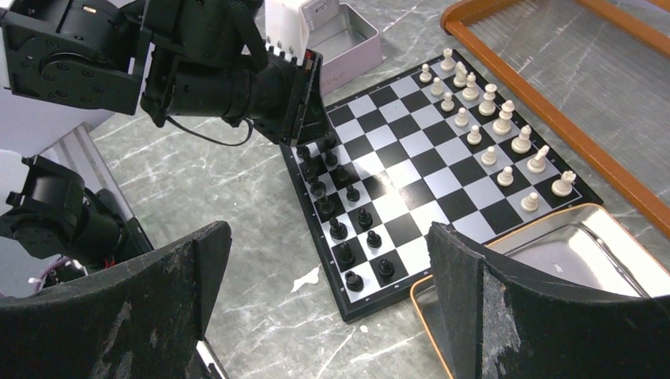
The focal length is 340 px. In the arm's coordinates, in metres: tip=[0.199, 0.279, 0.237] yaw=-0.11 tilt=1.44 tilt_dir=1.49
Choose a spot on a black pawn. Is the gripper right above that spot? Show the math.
Black pawn: pixel (373, 237)
Spot straight below the gripper: (386, 328)
Gap right in the image: about -0.003 m
Gap up in the image: about 0.084 m
Image right, in the arm's axes = (cos(yaw), sin(yaw)) = (cos(-0.11), sin(-0.11)) = (0.994, -0.110)
Image up, in the arm's axes = (-sin(yaw), cos(yaw)) = (0.110, 0.994)
Move = gap right * image right + gap up * image up = -0.003 * (0.994, -0.110) + 0.084 * (0.110, 0.994) = (0.006, 0.084) m
New position = tip + move = (0.199, 0.279) + (0.006, 0.084) = (0.205, 0.363) m
Length of the move = sqrt(0.006^2 + 0.084^2) = 0.084 m
Lined up (within 0.02 m)? 0.084 >= 0.02, so no
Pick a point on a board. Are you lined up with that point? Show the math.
Board: pixel (422, 179)
Spot straight below the gripper: (386, 328)
Gap right in the image: about 0.055 m
Gap up in the image: about 0.155 m
Image right, in the arm's axes = (cos(yaw), sin(yaw)) = (cos(-0.11), sin(-0.11)) = (0.994, -0.110)
Image up, in the arm's axes = (-sin(yaw), cos(yaw)) = (0.110, 0.994)
Move = gap right * image right + gap up * image up = 0.055 * (0.994, -0.110) + 0.155 * (0.110, 0.994) = (0.072, 0.148) m
New position = tip + move = (0.199, 0.279) + (0.072, 0.148) = (0.271, 0.427) m
Length of the move = sqrt(0.072^2 + 0.148^2) = 0.165 m
Lined up (within 0.02 m)? 0.165 >= 0.02, so no
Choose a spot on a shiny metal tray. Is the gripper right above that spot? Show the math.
Shiny metal tray: pixel (575, 244)
Spot straight below the gripper: (386, 328)
Gap right in the image: about 0.191 m
Gap up in the image: about 0.067 m
Image right, in the arm's axes = (cos(yaw), sin(yaw)) = (cos(-0.11), sin(-0.11)) = (0.994, -0.110)
Image up, in the arm's axes = (-sin(yaw), cos(yaw)) = (0.110, 0.994)
Move = gap right * image right + gap up * image up = 0.191 * (0.994, -0.110) + 0.067 * (0.110, 0.994) = (0.197, 0.046) m
New position = tip + move = (0.199, 0.279) + (0.197, 0.046) = (0.396, 0.325) m
Length of the move = sqrt(0.197^2 + 0.046^2) = 0.202 m
Lined up (within 0.02 m)? 0.202 >= 0.02, so no
